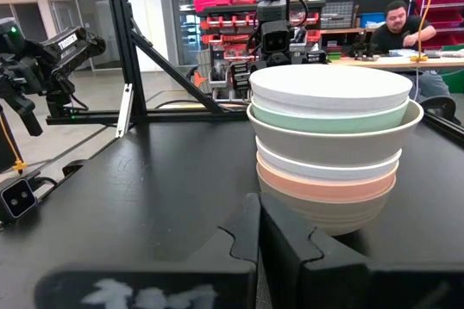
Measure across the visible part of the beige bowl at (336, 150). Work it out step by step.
Actual span ≈ 13.3 cm
Edges: (258, 137), (410, 133)
Span in pixels = √((410 - 258)² + (137 - 133)²) = 152 px
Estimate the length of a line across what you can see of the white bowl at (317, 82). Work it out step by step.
Actual span ≈ 13.1 cm
Edges: (253, 90), (409, 90)
Span in pixels = 409 - 253 = 156 px
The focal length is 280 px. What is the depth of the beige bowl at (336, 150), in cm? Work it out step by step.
Distance from the camera = focal length × actual span / span in pixels = 280 × 13.3 / 152 = 24.5 cm
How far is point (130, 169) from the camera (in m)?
0.511
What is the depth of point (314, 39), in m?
2.346
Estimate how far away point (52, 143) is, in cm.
311.4
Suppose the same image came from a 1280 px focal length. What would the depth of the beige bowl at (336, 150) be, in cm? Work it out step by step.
Distance from the camera = focal length × actual span / span in pixels = 1280 × 13.3 / 152 = 112.0 cm
